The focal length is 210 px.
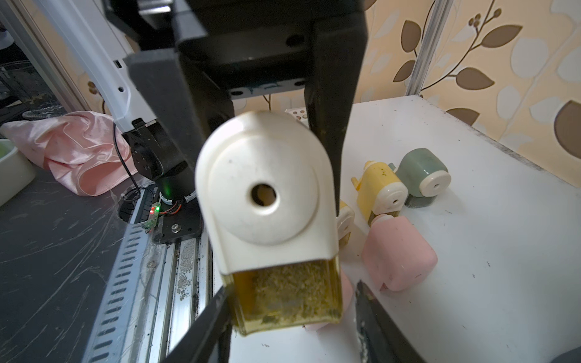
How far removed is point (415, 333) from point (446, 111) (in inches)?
25.27

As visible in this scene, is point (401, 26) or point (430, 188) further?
point (401, 26)

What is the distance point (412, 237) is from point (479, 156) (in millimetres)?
390

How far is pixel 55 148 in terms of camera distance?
0.420m

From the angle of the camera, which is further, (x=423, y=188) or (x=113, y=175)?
(x=113, y=175)

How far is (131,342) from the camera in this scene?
243 millimetres

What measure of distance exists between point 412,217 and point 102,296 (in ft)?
1.539

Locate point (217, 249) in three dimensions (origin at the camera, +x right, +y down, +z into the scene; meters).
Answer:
(-0.028, 0.025, 0.082)

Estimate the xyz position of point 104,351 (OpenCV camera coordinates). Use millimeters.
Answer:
(-207, 176, 238)

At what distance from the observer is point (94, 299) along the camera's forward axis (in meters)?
0.275

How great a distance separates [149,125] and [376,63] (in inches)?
26.26

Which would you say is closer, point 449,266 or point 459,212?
point 449,266

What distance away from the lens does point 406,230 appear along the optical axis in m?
0.248

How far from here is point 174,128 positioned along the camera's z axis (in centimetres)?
8.8

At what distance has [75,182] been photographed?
1.281 feet

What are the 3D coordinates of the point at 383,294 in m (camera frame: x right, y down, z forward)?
(0.122, 0.139, 0.271)

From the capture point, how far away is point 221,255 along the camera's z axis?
8.2 cm

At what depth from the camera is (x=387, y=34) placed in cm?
62.0

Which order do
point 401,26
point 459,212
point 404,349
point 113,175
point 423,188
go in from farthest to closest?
point 401,26 > point 113,175 > point 459,212 > point 423,188 > point 404,349

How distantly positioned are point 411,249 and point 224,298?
0.714 feet

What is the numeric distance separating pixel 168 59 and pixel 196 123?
2.3cm

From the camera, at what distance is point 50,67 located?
1.524 ft

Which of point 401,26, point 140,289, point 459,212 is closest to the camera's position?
point 140,289
